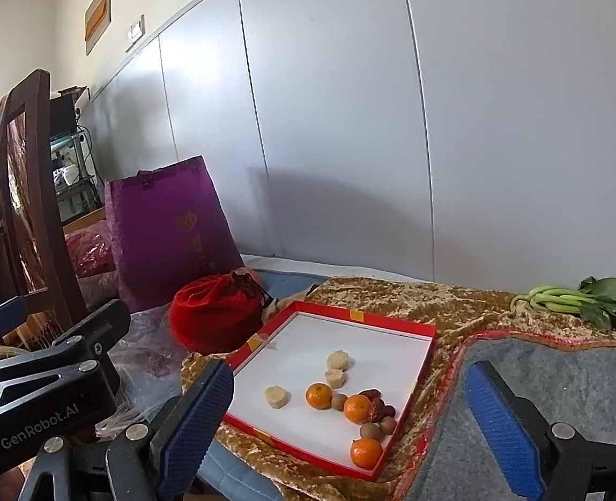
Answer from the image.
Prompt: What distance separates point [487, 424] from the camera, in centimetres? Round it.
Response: 9 centimetres.

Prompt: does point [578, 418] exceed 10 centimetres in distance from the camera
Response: Yep.

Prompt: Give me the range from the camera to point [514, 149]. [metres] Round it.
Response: 0.43 metres.

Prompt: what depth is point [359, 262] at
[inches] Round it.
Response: 28 inches.

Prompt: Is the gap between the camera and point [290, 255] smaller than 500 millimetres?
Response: Nope.

